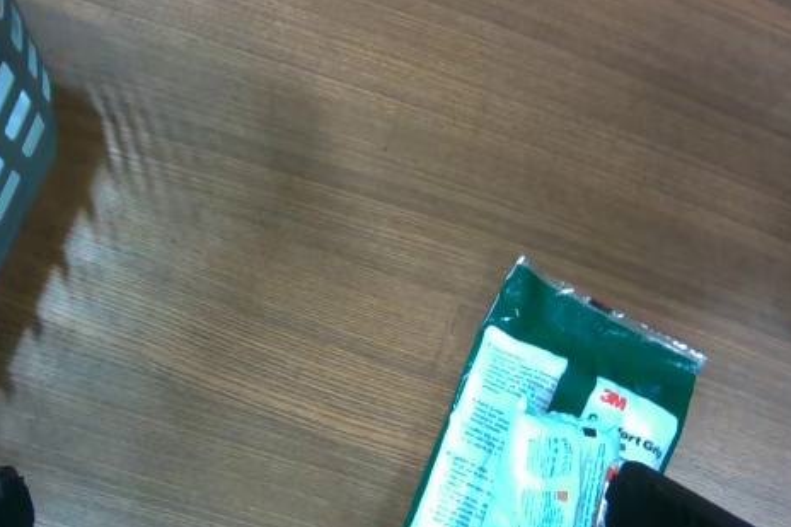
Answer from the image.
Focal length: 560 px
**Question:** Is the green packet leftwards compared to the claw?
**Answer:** nope

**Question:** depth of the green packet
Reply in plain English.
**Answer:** Looking through the camera, the green packet is about 32.3 centimetres away.

